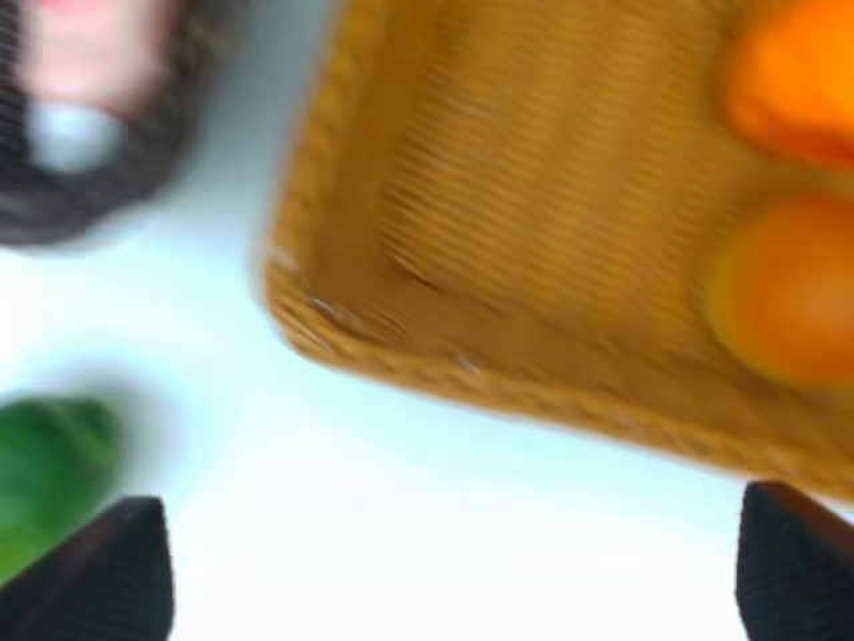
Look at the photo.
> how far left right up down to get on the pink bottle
left: 11.5 centimeters / up: 5.0 centimeters
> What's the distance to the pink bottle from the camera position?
27.3 centimeters
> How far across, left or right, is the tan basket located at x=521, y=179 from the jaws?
right: 3.6 centimeters
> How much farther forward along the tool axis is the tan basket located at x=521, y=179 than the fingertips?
23.0 centimeters
